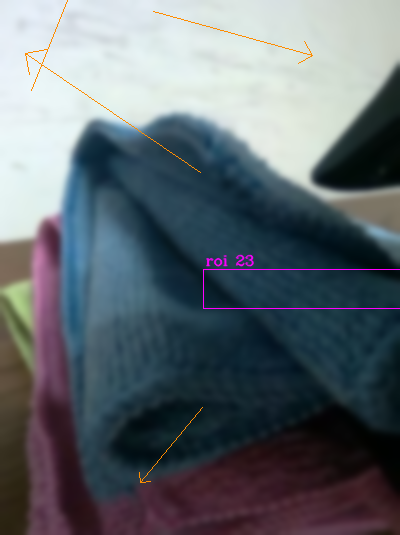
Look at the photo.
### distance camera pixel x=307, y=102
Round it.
44 cm

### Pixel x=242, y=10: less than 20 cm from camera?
No

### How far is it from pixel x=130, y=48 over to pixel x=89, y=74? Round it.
4 cm

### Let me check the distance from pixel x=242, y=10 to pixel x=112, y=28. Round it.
13 cm

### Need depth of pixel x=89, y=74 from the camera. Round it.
29 cm

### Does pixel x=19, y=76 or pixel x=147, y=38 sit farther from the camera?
Pixel x=147, y=38

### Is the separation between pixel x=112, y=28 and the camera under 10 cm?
No

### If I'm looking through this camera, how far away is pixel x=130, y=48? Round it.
30 cm

